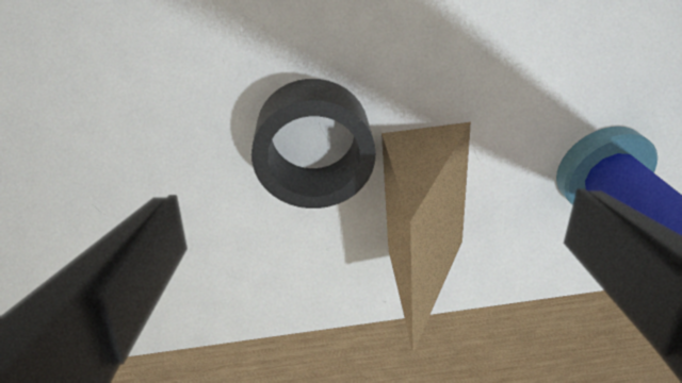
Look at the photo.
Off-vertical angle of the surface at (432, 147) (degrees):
0
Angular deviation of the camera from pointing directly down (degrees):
35
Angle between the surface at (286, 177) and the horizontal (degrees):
90
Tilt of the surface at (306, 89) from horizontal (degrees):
90
